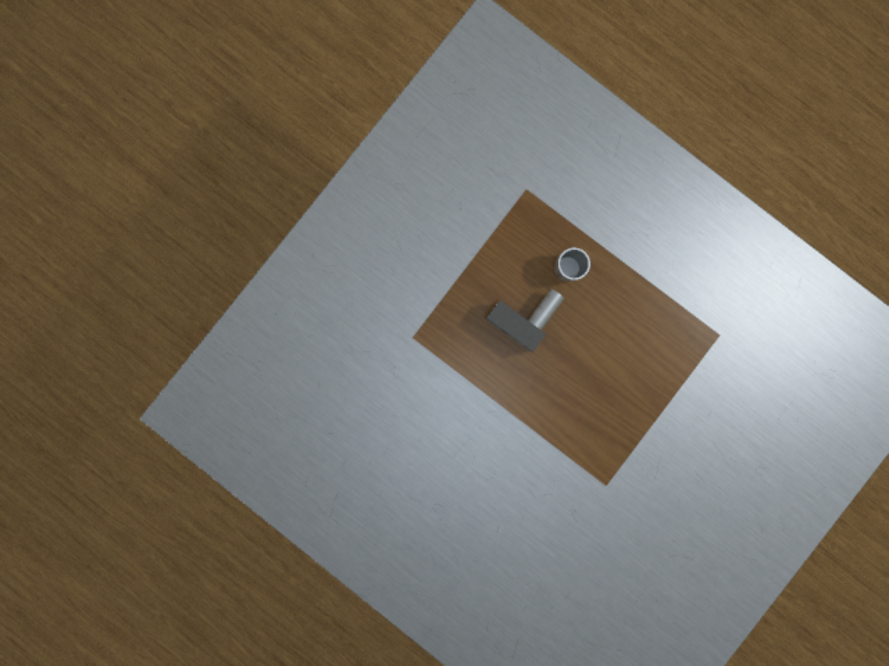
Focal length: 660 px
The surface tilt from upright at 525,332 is 90 degrees.
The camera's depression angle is 88 degrees.
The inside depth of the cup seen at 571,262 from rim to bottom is 0.06 metres.
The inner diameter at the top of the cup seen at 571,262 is 0.05 metres.
